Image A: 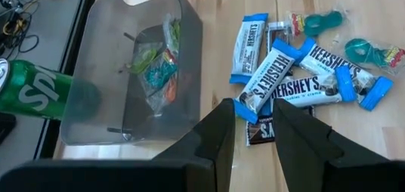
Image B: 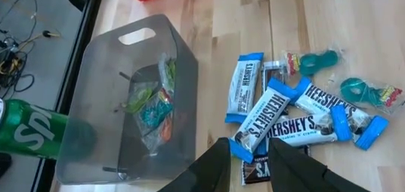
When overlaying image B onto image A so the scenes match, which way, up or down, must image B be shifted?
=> Up
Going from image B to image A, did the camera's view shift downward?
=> Yes
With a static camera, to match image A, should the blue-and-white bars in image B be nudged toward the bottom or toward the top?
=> Toward the top
